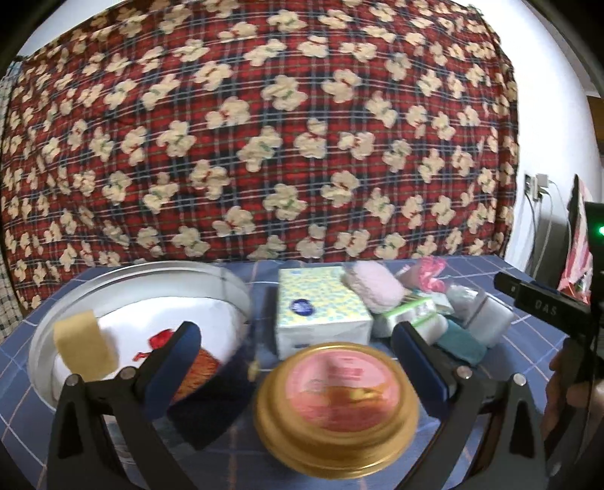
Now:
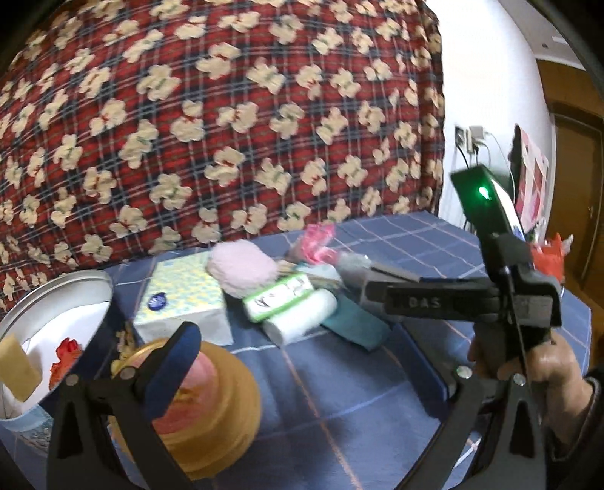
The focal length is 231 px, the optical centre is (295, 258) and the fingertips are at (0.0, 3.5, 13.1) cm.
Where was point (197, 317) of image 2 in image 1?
[349, 326]
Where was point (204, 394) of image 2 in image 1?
[388, 394]
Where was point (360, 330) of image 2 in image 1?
[467, 349]
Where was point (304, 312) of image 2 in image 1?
[427, 331]
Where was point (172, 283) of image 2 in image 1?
[311, 291]
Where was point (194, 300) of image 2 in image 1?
[344, 310]
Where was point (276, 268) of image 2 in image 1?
[402, 291]
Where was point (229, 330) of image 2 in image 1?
[367, 341]
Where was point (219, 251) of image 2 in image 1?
[364, 269]
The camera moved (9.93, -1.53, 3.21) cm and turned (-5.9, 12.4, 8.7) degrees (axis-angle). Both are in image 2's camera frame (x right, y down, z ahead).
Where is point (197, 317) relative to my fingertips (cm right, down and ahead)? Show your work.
Same point in image 1: (349, 326)
Lens distortion: too large to triangulate
Estimated depth ≈ 19.0 cm
Right of the camera ≈ -8.8 cm
Down from the camera ≈ 5.3 cm
Offset = (right, down, depth) − fingertips = (-8.8, 5.3, 19.0) − (0.0, 3.5, 13.1) = (-8.8, 1.8, 5.9) cm
Would closing now pinch that exact spot? no
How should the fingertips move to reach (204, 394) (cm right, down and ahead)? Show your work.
Same point in image 1: (388, 394)
Lens distortion: too large to triangulate
Estimated depth ≈ 11.4 cm
Right of the camera ≈ -5.5 cm
Down from the camera ≈ 8.3 cm
Offset = (right, down, depth) − fingertips = (-5.5, 8.3, 11.4) − (0.0, 3.5, 13.1) = (-5.5, 4.8, -1.7) cm
Would closing now pinch that exact spot? no
